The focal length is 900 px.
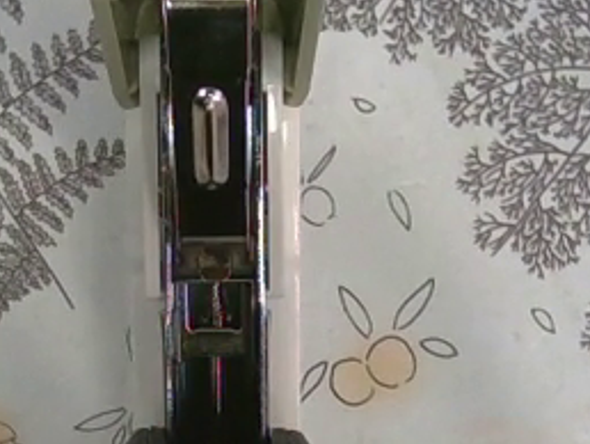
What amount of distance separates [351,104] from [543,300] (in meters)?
0.049

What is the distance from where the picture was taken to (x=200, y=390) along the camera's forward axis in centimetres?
13.4

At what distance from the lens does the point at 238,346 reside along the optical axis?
0.134 meters

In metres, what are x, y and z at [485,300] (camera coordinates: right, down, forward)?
(0.034, 0.014, 0.165)

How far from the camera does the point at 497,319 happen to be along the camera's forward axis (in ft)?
0.540

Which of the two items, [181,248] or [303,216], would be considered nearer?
[181,248]

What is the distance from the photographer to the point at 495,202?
164 mm

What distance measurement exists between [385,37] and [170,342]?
0.220ft

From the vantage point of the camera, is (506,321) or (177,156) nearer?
(177,156)

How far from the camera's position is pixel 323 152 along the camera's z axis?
6.44 inches

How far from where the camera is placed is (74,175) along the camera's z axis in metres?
0.163

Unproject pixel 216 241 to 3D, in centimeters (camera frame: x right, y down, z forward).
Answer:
(-1.1, 0.3, 12.9)

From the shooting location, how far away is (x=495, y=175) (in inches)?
6.47

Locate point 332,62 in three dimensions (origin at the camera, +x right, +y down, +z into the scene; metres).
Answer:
(0.006, -0.027, 0.163)

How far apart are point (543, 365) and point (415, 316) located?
0.98 inches

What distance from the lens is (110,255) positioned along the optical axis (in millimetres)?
163

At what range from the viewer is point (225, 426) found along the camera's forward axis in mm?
134

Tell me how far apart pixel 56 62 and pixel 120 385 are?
5.9cm

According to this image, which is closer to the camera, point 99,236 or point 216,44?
point 216,44

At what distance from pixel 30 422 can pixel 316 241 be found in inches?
2.48

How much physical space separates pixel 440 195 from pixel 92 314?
0.066m
